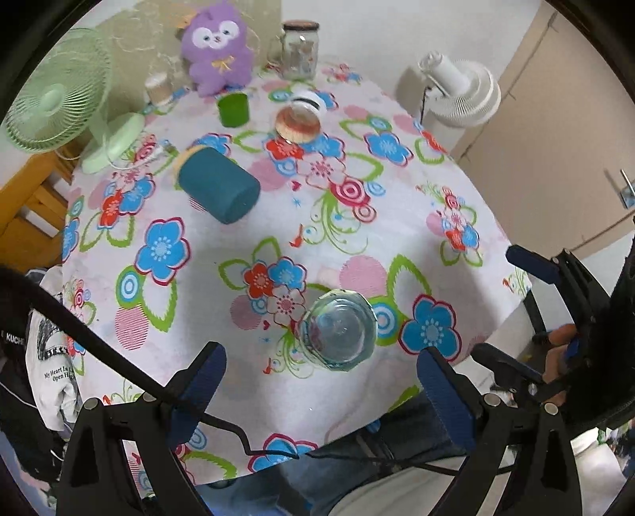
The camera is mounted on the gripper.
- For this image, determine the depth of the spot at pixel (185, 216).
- 27.7 centimeters
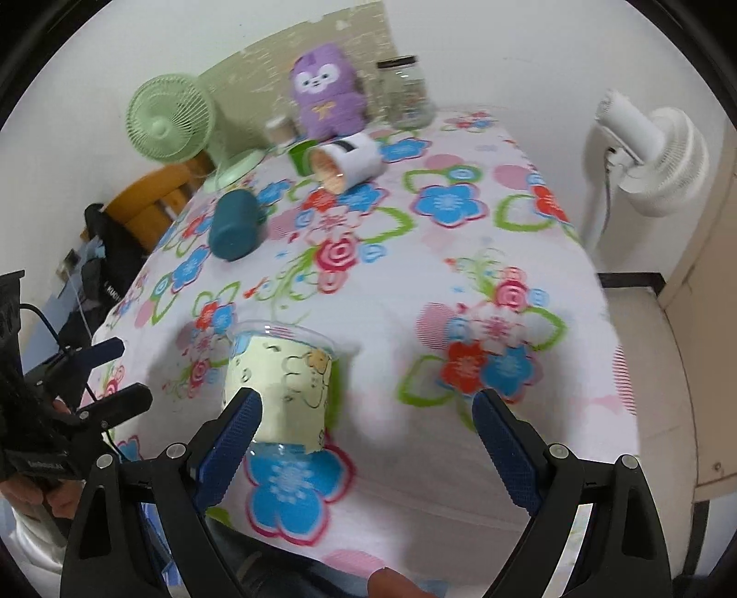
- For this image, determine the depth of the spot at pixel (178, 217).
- 53.4 centimeters
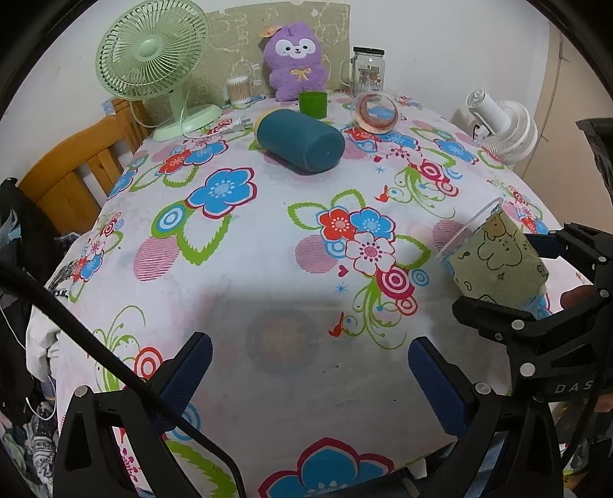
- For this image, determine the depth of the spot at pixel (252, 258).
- 18.6 centimeters
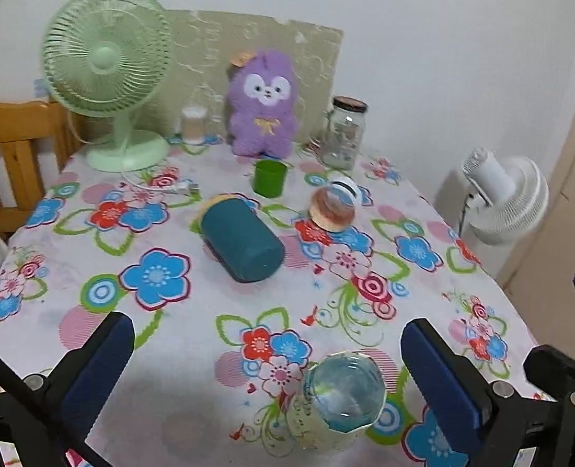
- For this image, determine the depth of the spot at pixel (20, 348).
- 22.0 centimeters
